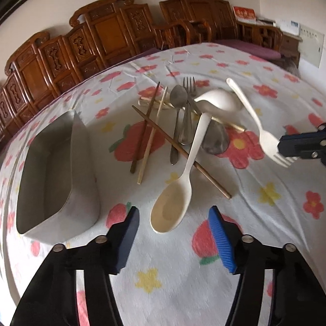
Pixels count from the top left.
From the viewpoint of this photo, the spot at pixel (172, 80) is 0.316 m away.
The distance from the camera to the metal tray at (48, 175) comes out to 0.227 m.
The depth of the cream spoon at (174, 200) is 0.143 m.
